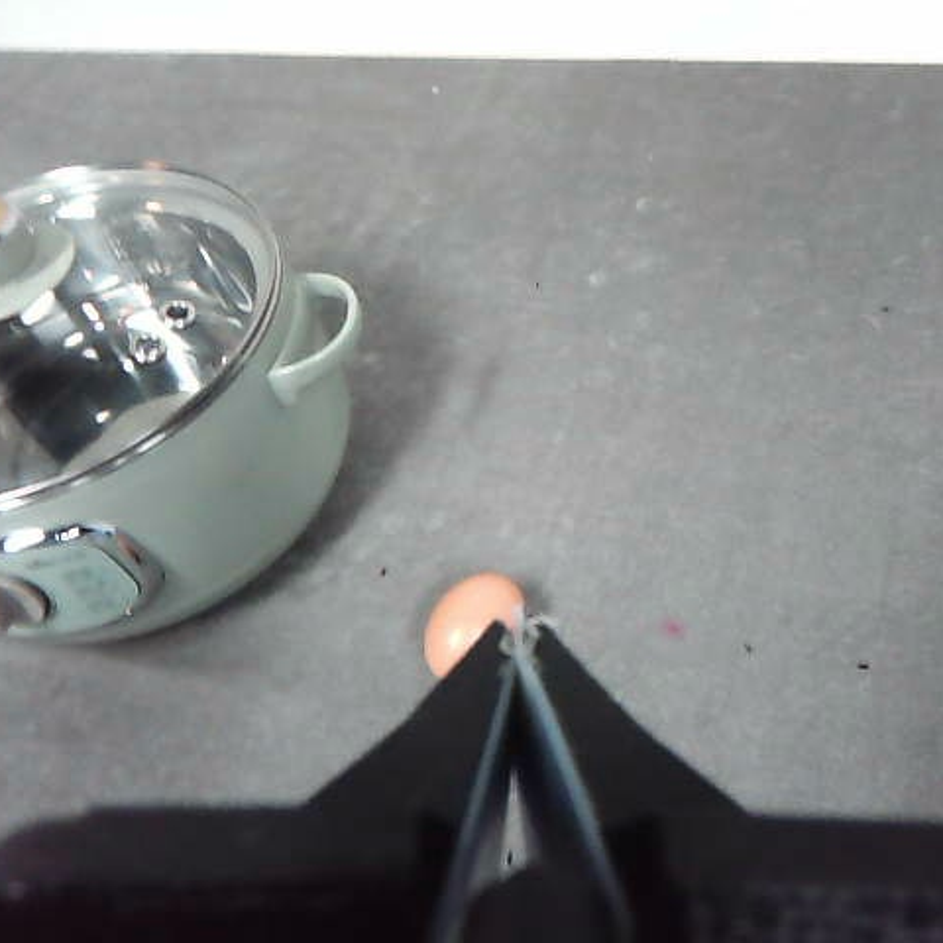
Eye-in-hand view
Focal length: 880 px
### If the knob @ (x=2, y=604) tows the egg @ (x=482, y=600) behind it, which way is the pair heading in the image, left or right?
Left

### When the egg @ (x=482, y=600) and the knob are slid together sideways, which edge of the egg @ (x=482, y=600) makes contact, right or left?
Left

